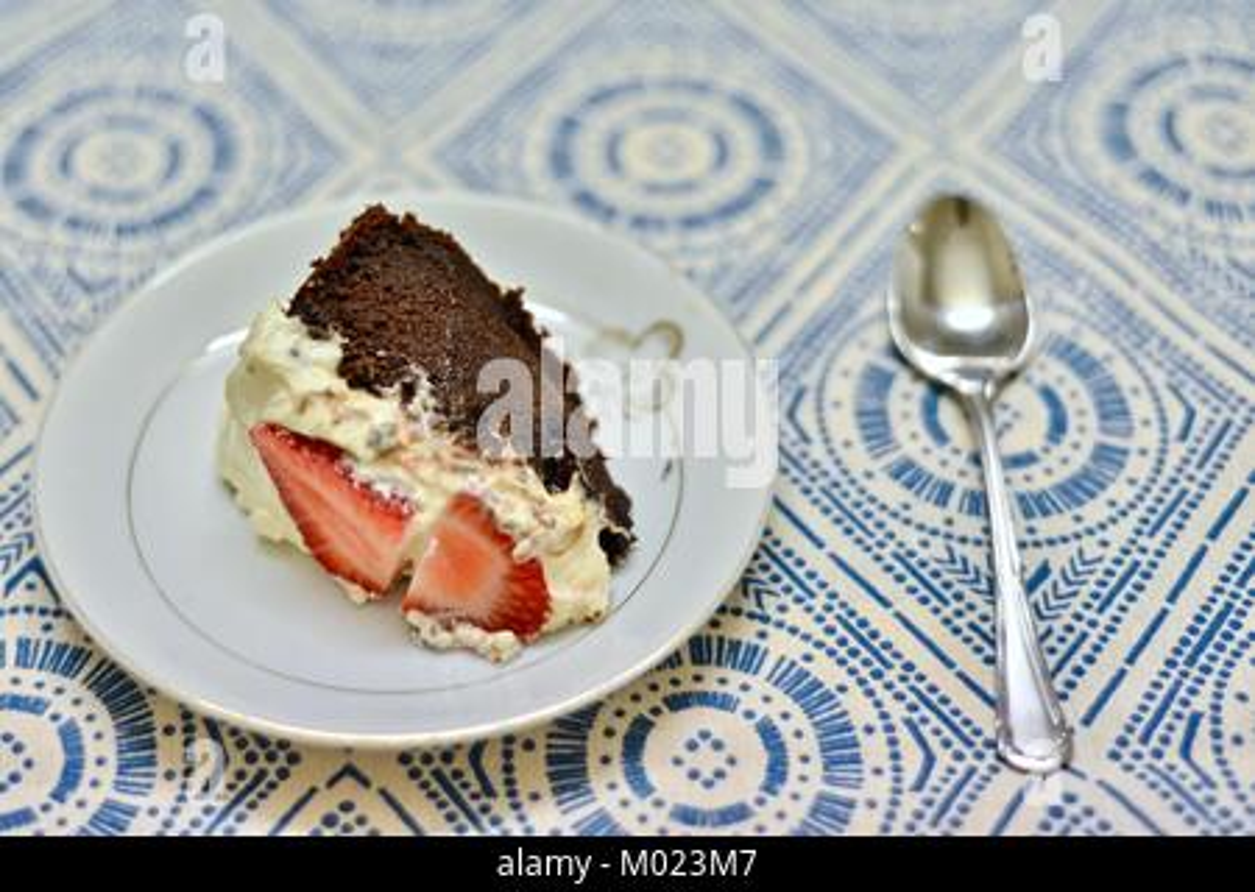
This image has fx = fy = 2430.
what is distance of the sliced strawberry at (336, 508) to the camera About 545 mm.
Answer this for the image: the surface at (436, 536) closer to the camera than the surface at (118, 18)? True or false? True.
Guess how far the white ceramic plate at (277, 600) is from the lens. About 553 mm.
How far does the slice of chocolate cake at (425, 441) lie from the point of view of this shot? About 542 mm.
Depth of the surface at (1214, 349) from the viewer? About 633 mm.
